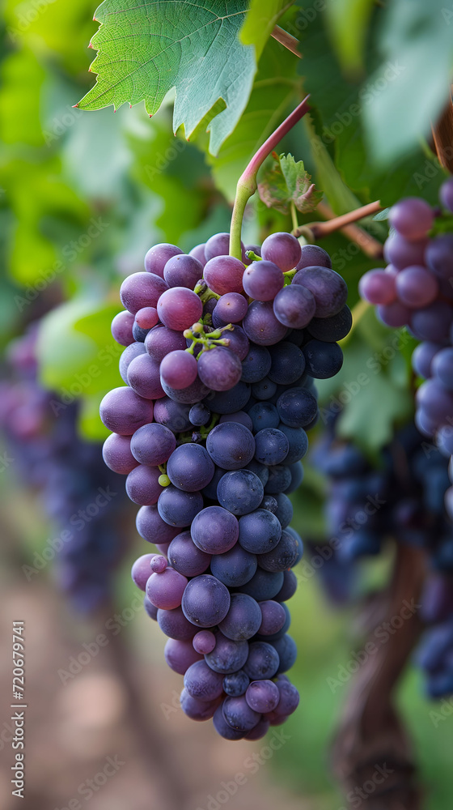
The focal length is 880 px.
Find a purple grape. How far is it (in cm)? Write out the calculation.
Pixel: (323, 289)
Edges: (305, 268), (341, 309)
Span in pixels = √((341 - 305)² + (309 - 268)²) = 55 px
Actual span ≈ 1.8 cm
Depth = focal length · actual span / span in pixels = 880 · 1.8 / 55 = 28.8 cm
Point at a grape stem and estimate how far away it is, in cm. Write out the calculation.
Pixel: (252, 172)
Edges: (230, 254), (307, 95)
Span in pixels = √((307 - 230)² + (254 - 95)²) = 177 px
Actual span ≈ 6.0 cm
Depth = focal length · actual span / span in pixels = 880 · 6.0 / 177 = 29.8 cm
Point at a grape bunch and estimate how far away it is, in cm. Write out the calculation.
Pixel: (222, 456)
Edges: (222, 735), (226, 233)
Span in pixels = √((226 - 222)² + (735 - 233)²) = 502 px
Actual span ≈ 17.2 cm
Depth = focal length · actual span / span in pixels = 880 · 17.2 / 502 = 30.2 cm
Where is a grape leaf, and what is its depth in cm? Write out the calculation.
Pixel: (289, 186)
Edges: (269, 169), (314, 208)
Span in pixels = √((314 - 269)² + (208 - 169)²) = 60 px
Actual span ≈ 2.2 cm
Depth = focal length · actual span / span in pixels = 880 · 2.2 / 60 = 32.3 cm
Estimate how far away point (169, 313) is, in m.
0.29
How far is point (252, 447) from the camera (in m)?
0.30
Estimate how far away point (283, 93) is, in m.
0.40
